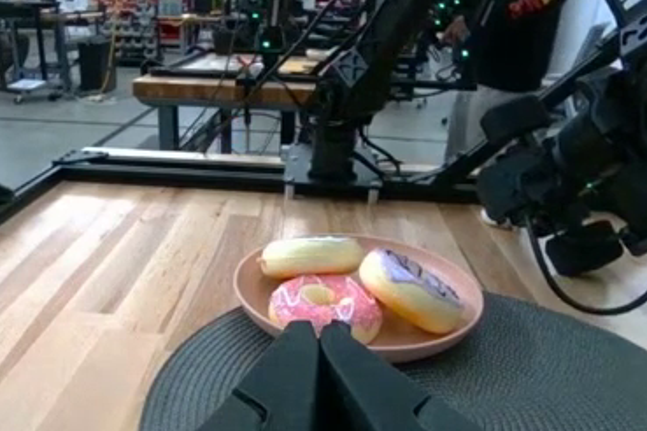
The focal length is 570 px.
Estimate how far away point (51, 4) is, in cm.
433.6
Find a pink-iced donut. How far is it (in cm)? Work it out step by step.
Pixel: (319, 300)
Edges: (271, 293), (382, 314)
Apparent size = √((382 - 271)² + (314 - 293)²) = 113 px
Actual size ≈ 8.0 cm
Distance = focal length × actual size / apparent size = 570 × 8.0 / 113 = 40.4 cm
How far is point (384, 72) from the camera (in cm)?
65.0
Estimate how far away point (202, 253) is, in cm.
56.5
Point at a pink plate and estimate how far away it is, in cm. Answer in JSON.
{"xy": [404, 344], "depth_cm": 39.8}
